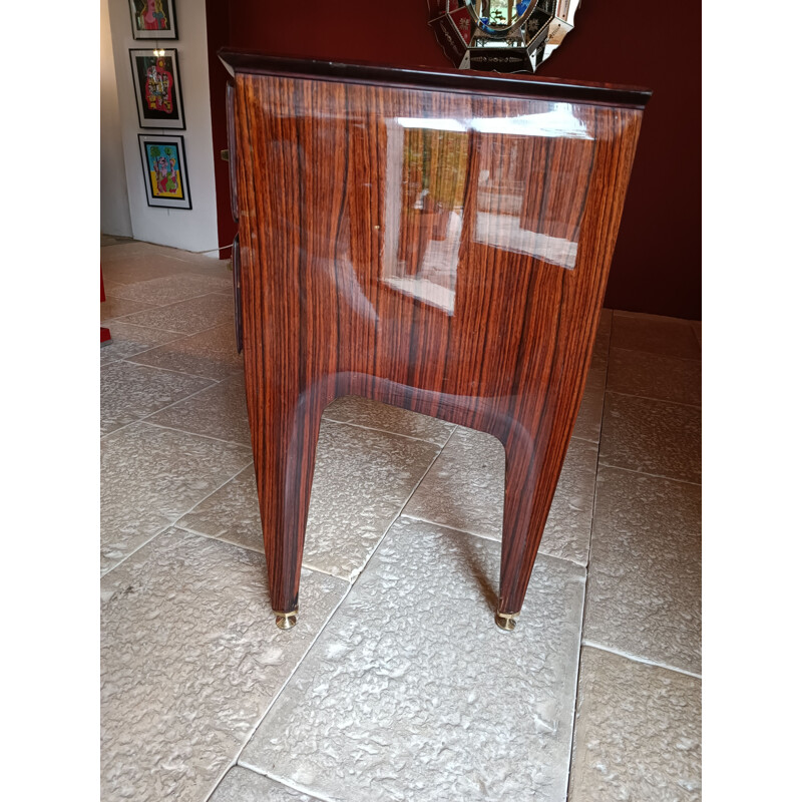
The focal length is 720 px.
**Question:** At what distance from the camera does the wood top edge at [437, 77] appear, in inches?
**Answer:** It's 30.3 inches away.

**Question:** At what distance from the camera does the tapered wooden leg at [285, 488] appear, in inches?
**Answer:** It's 39.2 inches away.

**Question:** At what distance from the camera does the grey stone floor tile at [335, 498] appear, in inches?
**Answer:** It's 56.3 inches away.

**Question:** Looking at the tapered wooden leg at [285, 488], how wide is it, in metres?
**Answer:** It's about 0.075 metres across.

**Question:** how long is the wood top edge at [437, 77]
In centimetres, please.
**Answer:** Approximately 46.4 centimetres.

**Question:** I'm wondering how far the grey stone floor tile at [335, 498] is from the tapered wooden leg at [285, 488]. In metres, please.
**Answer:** Roughly 0.441 metres in a straight line.

